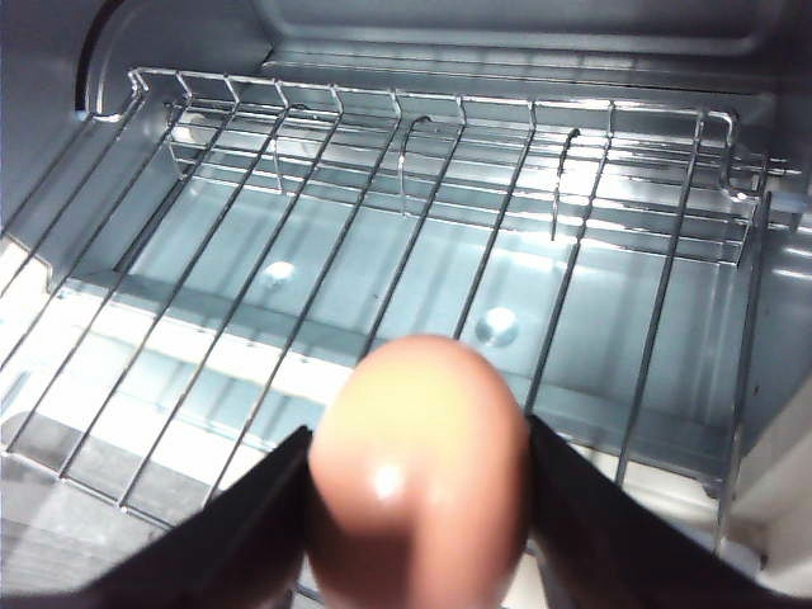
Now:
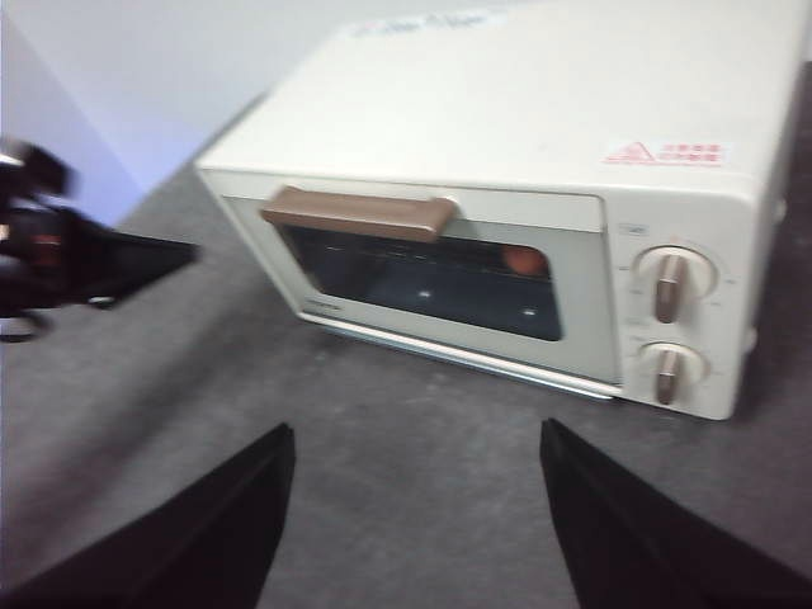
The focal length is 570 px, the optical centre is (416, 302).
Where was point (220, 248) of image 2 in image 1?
out of view
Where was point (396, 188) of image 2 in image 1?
out of view
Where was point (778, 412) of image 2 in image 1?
out of view
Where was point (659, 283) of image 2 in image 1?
out of view
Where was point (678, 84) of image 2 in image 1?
out of view
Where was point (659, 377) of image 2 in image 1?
out of view
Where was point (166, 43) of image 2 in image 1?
out of view
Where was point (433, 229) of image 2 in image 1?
out of view
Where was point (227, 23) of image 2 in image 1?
out of view
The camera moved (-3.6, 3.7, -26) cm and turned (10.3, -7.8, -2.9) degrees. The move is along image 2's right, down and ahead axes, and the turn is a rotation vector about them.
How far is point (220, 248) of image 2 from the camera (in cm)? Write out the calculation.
Same point in image 1: out of view, so can't triangulate
Depth ≈ 70.7 cm
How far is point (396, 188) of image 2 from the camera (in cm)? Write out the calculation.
Same point in image 1: out of view, so can't triangulate
Depth ≈ 32.7 cm
